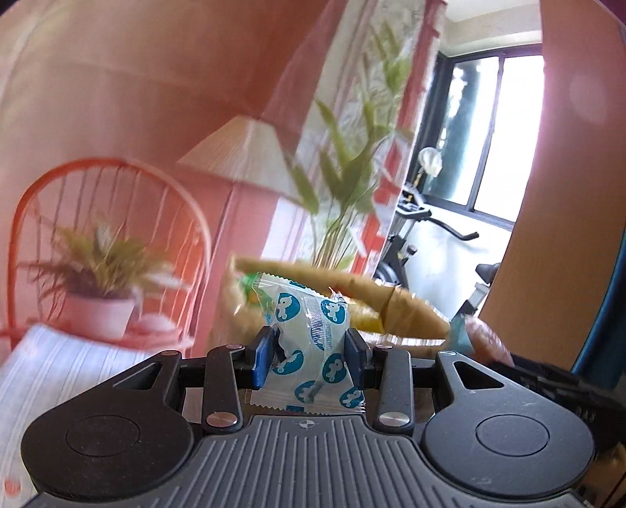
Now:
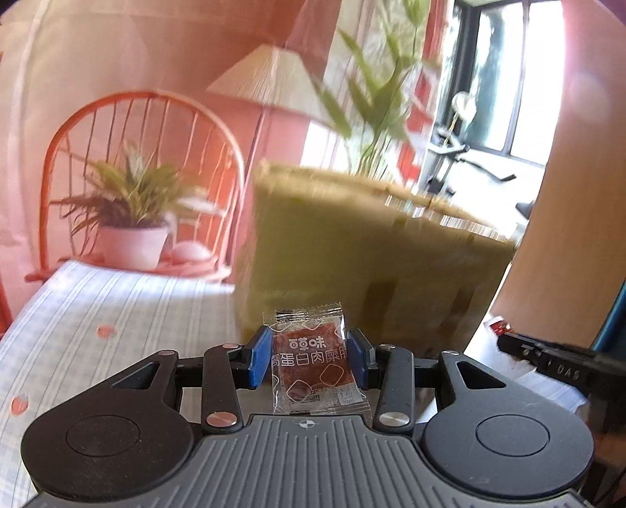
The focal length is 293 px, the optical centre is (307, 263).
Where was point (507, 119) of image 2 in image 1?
[472, 175]
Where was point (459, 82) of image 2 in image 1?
[426, 138]
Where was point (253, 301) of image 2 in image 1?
hidden
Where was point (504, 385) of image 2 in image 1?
on the gripper
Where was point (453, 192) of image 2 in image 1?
[413, 251]
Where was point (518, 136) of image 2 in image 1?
[483, 191]
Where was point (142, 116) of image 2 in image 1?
[111, 186]
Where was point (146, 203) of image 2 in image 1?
[114, 275]
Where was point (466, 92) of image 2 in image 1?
[434, 147]
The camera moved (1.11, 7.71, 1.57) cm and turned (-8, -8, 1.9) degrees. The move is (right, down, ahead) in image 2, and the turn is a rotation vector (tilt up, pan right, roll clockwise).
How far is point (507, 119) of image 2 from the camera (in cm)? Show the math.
Match in image 1: (472, 175)
Lens distortion: too large to triangulate
Depth by eye ~ 129.3 cm
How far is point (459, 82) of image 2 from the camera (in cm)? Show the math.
Match in image 1: (426, 138)
Lens distortion: too large to triangulate
Depth by eye ~ 157.7 cm
